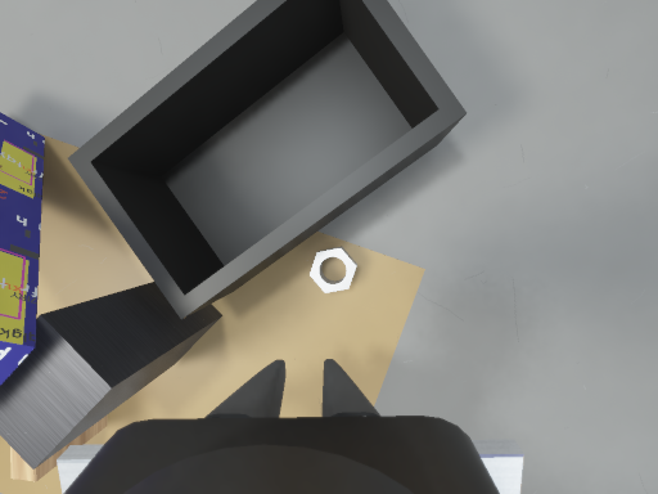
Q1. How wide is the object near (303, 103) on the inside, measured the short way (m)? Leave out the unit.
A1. 0.08

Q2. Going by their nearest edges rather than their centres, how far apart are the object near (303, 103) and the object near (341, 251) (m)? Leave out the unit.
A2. 0.01

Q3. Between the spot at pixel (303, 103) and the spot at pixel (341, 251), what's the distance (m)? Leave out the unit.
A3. 0.09

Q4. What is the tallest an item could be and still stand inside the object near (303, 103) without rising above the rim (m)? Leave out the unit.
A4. 0.06

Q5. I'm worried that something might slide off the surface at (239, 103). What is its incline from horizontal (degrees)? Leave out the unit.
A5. 90

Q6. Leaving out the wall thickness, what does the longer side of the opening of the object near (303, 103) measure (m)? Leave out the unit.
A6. 0.14

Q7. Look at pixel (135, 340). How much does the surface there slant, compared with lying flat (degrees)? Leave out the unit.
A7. 90

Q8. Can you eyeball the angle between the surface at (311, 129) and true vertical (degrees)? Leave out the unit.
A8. 90

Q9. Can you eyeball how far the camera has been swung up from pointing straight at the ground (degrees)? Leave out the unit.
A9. 7

